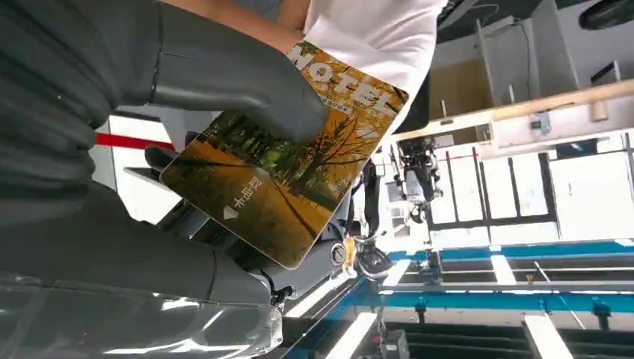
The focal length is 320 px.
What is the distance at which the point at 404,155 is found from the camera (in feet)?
13.899

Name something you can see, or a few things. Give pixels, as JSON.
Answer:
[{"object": "hotel card", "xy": [283, 172]}]

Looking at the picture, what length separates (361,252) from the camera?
2.051 metres
